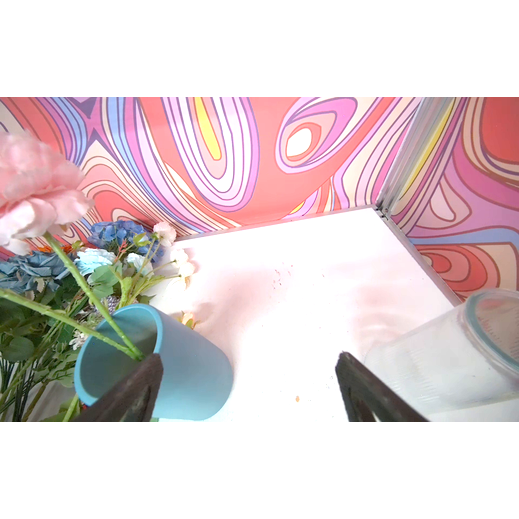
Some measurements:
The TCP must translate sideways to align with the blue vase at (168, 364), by 64 mm left.
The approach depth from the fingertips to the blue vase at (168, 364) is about 35 mm.
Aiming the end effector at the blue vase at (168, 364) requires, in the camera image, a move down.
